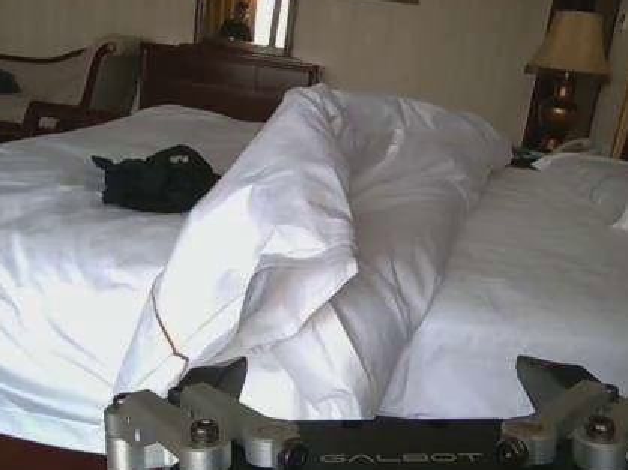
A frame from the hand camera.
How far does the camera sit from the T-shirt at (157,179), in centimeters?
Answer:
around 108 cm
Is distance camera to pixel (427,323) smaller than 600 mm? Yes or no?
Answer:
no
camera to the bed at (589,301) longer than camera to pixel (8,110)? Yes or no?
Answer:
no
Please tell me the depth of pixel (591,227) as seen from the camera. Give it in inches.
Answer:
around 60 in
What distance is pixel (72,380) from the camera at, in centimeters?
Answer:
around 85 cm
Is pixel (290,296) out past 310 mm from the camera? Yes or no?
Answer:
yes
